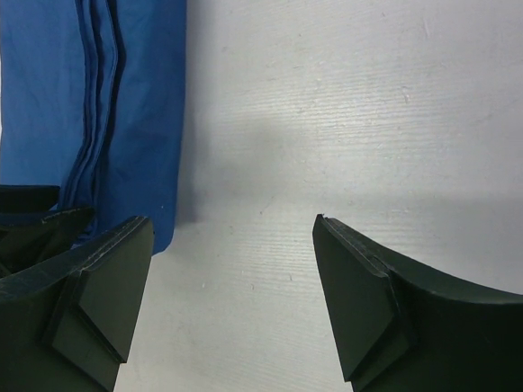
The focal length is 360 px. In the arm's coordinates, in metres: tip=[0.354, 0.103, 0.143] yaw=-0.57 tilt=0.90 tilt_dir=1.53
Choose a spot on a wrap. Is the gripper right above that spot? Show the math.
Wrap: pixel (127, 77)
Spot straight below the gripper: (325, 182)
Error right in the image ≈ -0.148 m
Error up in the image ≈ 0.079 m
Image right, in the arm's axes = (cos(yaw), sin(yaw)) = (cos(-0.57), sin(-0.57)) = (0.842, -0.540)
Image up, in the arm's axes = (-sin(yaw), cos(yaw)) = (0.540, 0.842)
Move = error right * image right + error up * image up = -0.148 * (0.842, -0.540) + 0.079 * (0.540, 0.842) = (-0.082, 0.146) m
Target = tip + move = (0.354, 0.103) + (-0.082, 0.146) = (0.272, 0.249) m
Distance to move = sqrt((-0.082)^2 + 0.146^2) = 0.167 m
Lined up (within 0.02 m)? 0.167 >= 0.02, so no
